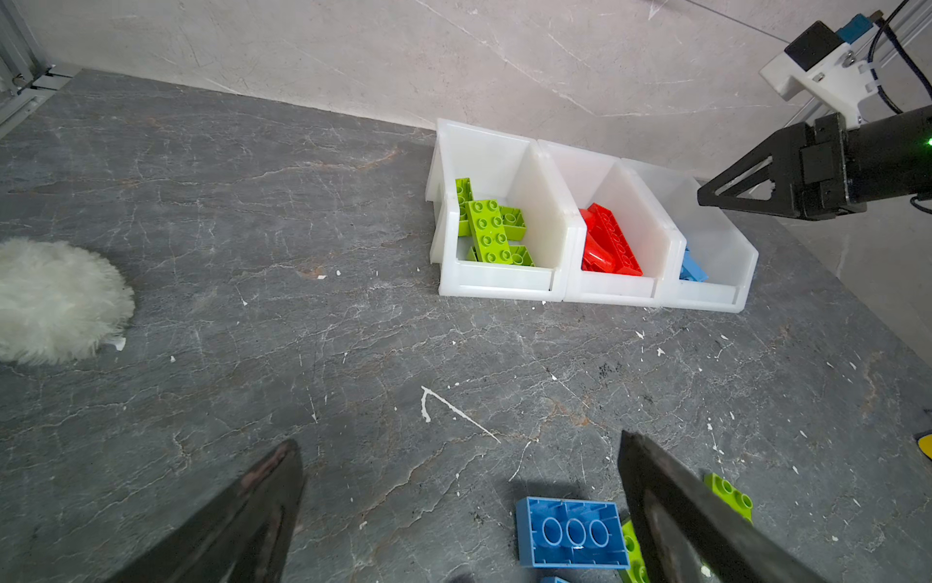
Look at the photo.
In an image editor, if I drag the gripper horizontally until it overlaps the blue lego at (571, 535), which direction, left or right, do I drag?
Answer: right
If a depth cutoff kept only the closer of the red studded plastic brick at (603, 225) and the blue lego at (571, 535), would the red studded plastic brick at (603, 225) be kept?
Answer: no
